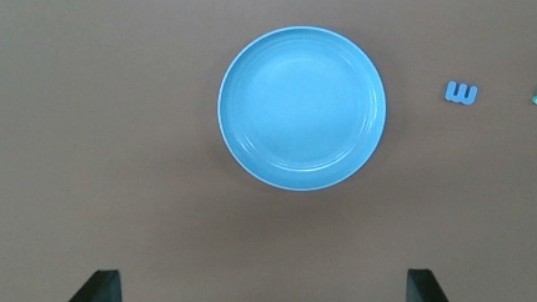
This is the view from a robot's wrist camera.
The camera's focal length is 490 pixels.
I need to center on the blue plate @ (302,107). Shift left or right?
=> right
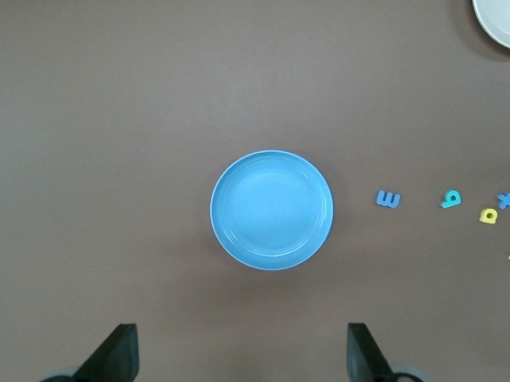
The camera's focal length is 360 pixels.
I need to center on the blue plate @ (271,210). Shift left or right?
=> right
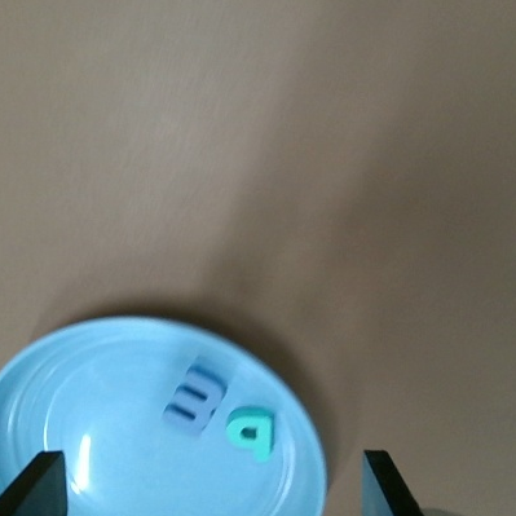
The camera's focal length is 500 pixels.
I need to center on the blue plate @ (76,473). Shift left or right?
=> left
